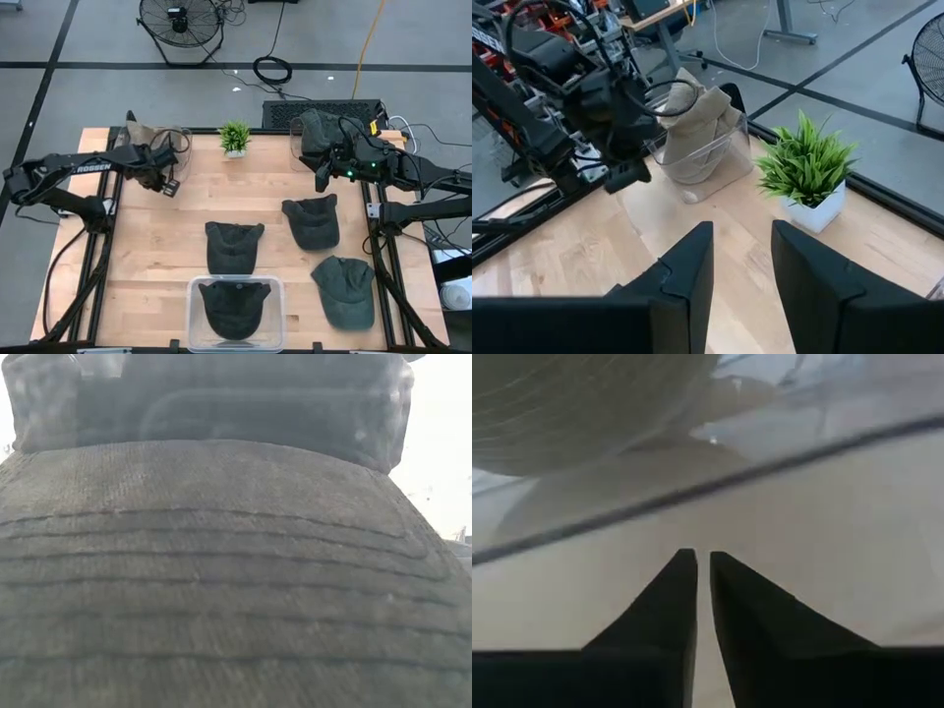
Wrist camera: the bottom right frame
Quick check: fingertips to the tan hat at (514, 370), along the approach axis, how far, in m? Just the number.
0.016

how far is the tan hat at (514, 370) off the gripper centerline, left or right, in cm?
left 5.1

